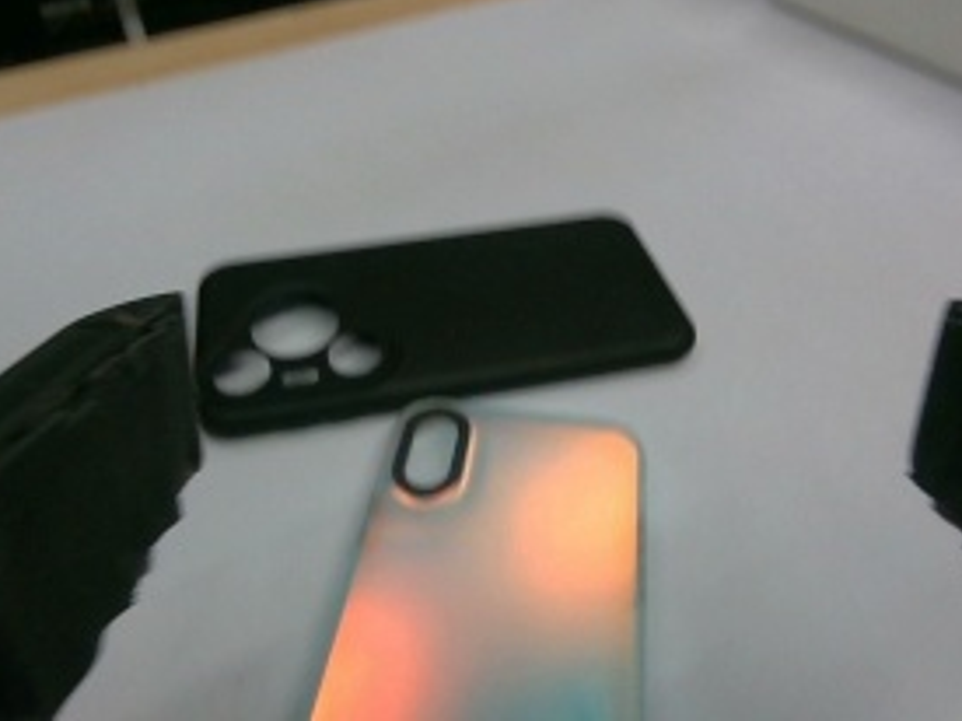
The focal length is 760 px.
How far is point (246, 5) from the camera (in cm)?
200.7
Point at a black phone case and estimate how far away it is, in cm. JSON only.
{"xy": [508, 309], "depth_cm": 26.2}
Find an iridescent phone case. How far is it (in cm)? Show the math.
Pixel: (487, 628)
Opposite edges: (358, 561), (638, 561)
Size in the image = 638 - 358 = 280 px
Real size ≈ 7.3 cm
Distance from the camera = focal length · real size / size in the image = 760 · 7.3 / 280 = 19.8 cm
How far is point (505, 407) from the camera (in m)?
0.242
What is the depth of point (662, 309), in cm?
26.4
